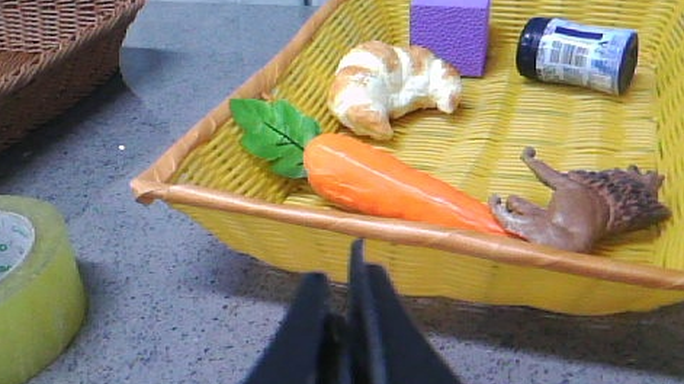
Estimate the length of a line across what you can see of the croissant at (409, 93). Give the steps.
True size: about 9.5 cm
Edge pixels: (331, 85), (459, 99)
Apparent size = sqrt((459 - 331)^2 + (99 - 85)^2) = 129 px
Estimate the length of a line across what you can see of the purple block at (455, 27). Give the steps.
True size: about 6.2 cm
Edge pixels: (409, 24), (489, 30)
Apparent size = sqrt((489 - 409)^2 + (30 - 24)^2) = 80 px
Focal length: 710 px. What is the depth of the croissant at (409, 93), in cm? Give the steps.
Depth = focal length * true size / apparent size = 710 * 9.5 / 129 = 52.3 cm
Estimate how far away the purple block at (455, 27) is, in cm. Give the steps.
Depth = focal length * true size / apparent size = 710 * 6.2 / 80 = 55.0 cm
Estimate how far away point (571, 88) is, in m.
0.554
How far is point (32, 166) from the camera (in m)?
0.529
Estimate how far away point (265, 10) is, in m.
0.807
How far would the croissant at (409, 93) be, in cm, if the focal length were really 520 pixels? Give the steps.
Depth = focal length * true size / apparent size = 520 * 9.5 / 129 = 38.3 cm
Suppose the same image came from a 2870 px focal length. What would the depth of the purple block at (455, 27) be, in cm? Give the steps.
Depth = focal length * true size / apparent size = 2870 * 6.2 / 80 = 222.4 cm
